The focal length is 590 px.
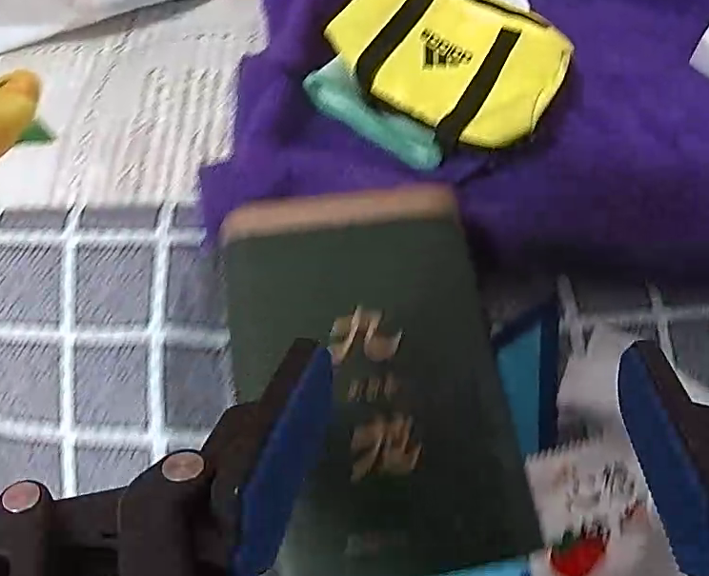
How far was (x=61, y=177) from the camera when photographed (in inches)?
10.34

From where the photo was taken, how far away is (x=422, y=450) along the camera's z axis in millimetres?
155

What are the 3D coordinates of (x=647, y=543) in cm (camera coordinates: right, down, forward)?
(10.6, 10.4, 19.1)

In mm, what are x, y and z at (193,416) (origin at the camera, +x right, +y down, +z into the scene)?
(-61, 49, 212)

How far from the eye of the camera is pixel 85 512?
79 millimetres

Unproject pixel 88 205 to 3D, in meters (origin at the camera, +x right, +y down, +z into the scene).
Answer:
(-0.118, -0.032, 0.237)

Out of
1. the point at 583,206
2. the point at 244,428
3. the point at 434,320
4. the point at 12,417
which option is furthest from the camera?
the point at 583,206

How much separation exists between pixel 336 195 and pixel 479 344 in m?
0.07

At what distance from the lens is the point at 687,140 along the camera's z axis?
0.27 m

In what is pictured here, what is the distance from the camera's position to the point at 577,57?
29.2 centimetres

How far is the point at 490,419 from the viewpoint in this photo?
160 mm

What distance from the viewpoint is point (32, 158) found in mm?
268

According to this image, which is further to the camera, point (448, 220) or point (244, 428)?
point (448, 220)

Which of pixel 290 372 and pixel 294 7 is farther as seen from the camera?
pixel 294 7

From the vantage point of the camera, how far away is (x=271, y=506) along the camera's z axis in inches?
3.48

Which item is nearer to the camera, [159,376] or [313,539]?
[313,539]

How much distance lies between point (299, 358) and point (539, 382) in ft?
0.46

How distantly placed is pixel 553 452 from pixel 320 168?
0.14m

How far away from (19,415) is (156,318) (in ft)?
0.26

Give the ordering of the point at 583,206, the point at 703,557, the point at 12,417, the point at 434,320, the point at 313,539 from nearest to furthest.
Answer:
1. the point at 703,557
2. the point at 313,539
3. the point at 434,320
4. the point at 12,417
5. the point at 583,206

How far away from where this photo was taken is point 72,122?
277mm

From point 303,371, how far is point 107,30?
0.29 metres

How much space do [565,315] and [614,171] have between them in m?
0.08
